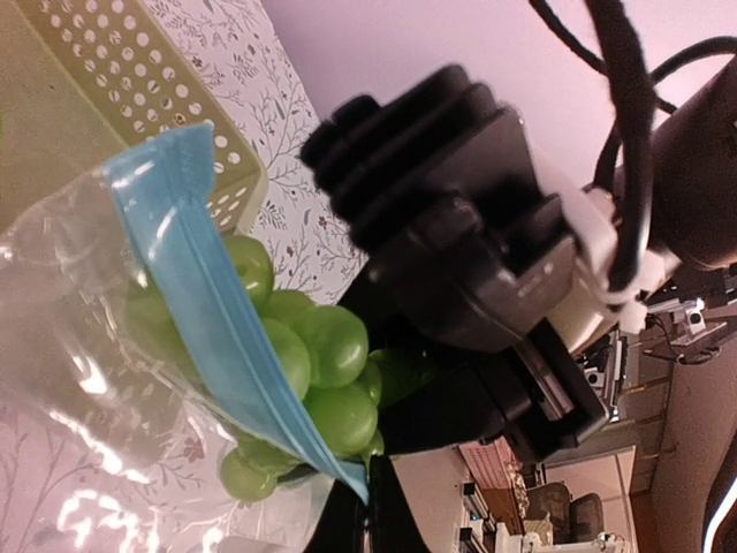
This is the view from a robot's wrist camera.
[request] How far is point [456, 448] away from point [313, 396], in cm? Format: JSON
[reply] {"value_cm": 78.2}
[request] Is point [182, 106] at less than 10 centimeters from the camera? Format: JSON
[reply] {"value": false}
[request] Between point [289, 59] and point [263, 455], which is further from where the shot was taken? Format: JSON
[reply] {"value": "point [289, 59]"}
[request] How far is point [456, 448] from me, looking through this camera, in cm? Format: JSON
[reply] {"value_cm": 75.7}
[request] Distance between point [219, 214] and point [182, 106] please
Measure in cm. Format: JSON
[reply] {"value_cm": 7.7}
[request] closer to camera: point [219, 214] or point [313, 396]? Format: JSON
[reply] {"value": "point [313, 396]"}
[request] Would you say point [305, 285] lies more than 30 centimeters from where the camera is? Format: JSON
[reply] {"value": true}
